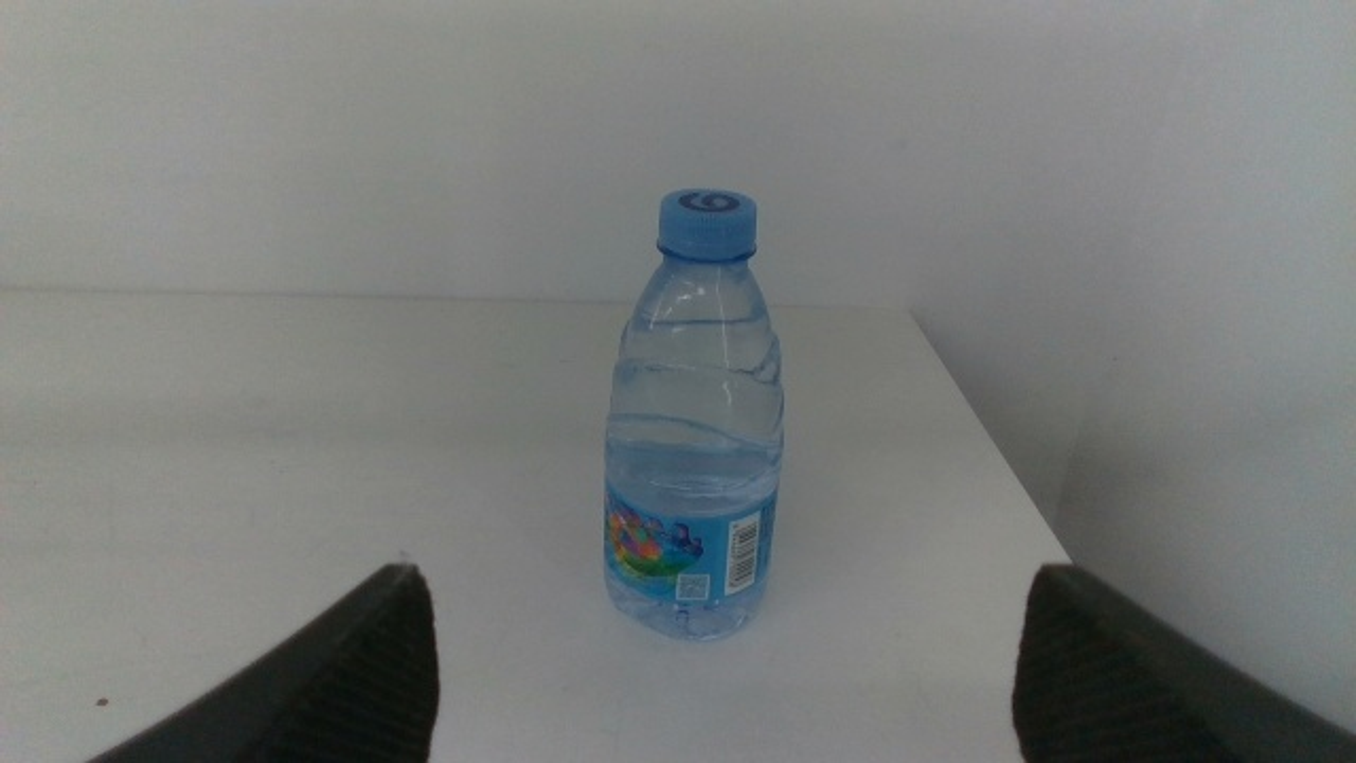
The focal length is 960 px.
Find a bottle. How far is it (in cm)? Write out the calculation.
Location: (693, 416)
Edge pixels: (611, 412), (781, 417)
Size in the image = √((781 - 611)² + (417 - 412)²) = 170 px
Physical size ≈ 6.0 cm
Distance from the camera = focal length · physical size / size in the image = 960 · 6.0 / 170 = 33.9 cm
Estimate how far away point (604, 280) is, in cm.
63.1
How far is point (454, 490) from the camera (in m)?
0.447
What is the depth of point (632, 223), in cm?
61.1
